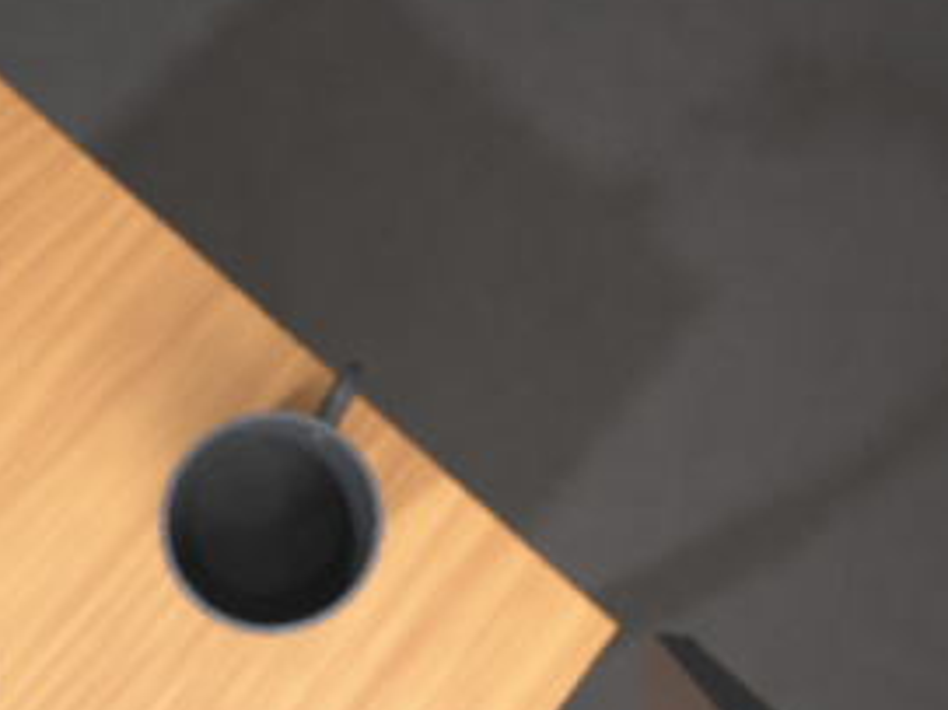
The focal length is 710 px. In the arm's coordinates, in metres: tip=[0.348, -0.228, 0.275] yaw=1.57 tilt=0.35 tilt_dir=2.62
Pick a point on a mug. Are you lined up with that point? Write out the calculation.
Mug: pixel (274, 519)
Spot straight below the gripper: (271, 556)
Gap right in the image ≈ 0.001 m
Gap up in the image ≈ 0.019 m
Image right, in the arm's axes = (cos(yaw), sin(yaw)) = (cos(1.57), sin(1.57)) = (0.001, 1.000)
Image up, in the arm's axes = (-sin(yaw), cos(yaw)) = (-1.000, 0.001)
Move = gap right × image right + gap up × image up = 0.001 × (0.001, 1.000) + 0.019 × (-1.000, 0.001) = (-0.019, 0.001) m
Goal = tip + move = (0.348, -0.228) + (-0.019, 0.001) = (0.329, -0.227) m
Distance to move = √((-0.019)² + 0.001²) = 0.019 m
Lined up (within 0.02 m)? 0.019 < 0.02, so yes
